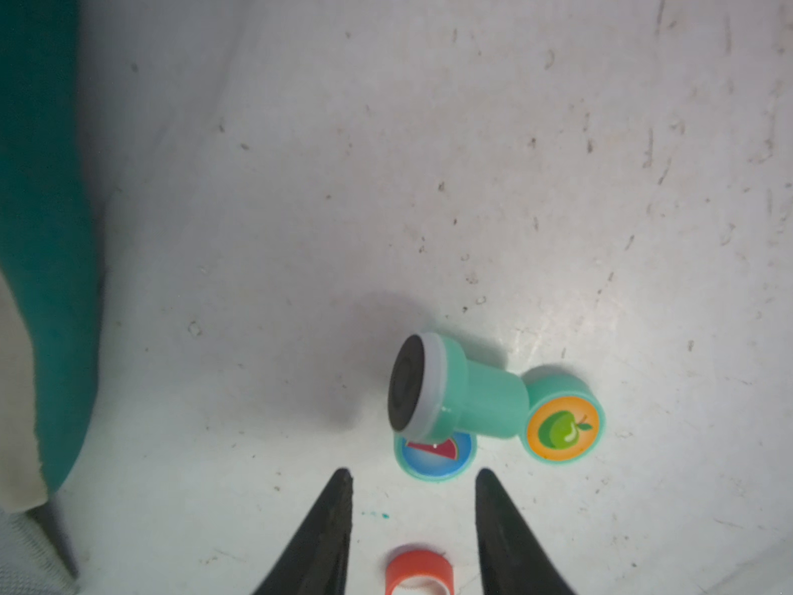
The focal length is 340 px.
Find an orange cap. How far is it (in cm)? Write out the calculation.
Location: (417, 563)
Edges: (386, 575), (452, 575)
Apparent size = 452 - 386 = 66 px
Real size: about 2.5 cm
Depth = focal length * real size / apparent size = 340 * 2.5 / 66 = 12.9 cm
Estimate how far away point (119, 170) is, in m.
0.085
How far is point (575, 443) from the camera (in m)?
0.104
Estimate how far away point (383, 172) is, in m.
0.086
